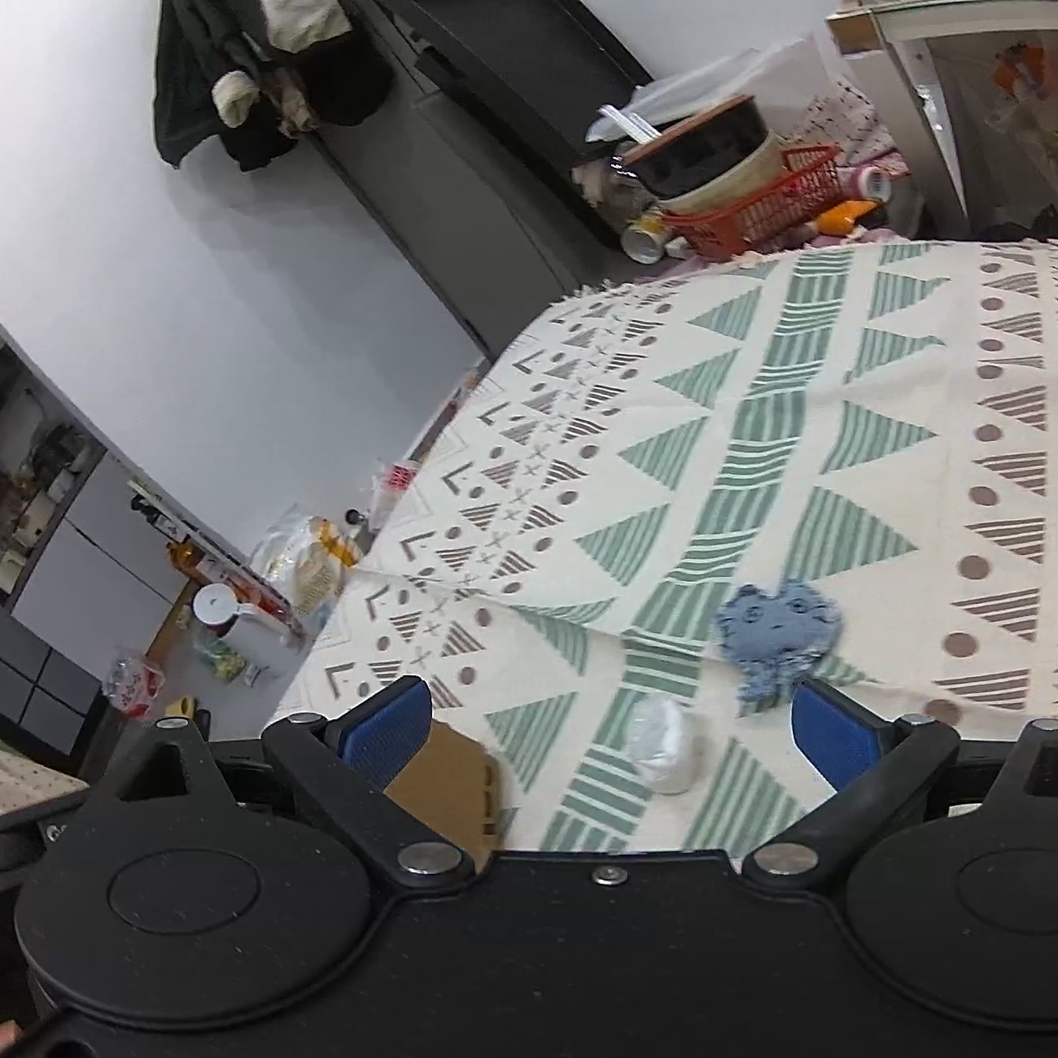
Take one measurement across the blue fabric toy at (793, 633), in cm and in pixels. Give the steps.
Real size ≈ 6.3 cm
Endpoints: (724, 658), (841, 617)
Size in the image = sqrt((841 - 724)^2 + (658 - 617)^2) = 124 px
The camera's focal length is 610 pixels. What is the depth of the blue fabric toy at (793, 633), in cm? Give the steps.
Depth = focal length * real size / size in the image = 610 * 6.3 / 124 = 31.0 cm
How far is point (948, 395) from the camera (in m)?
0.331
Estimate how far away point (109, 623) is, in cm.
183.0
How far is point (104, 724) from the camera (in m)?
2.069
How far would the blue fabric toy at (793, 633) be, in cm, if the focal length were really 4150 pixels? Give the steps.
Depth = focal length * real size / size in the image = 4150 * 6.3 / 124 = 210.8 cm
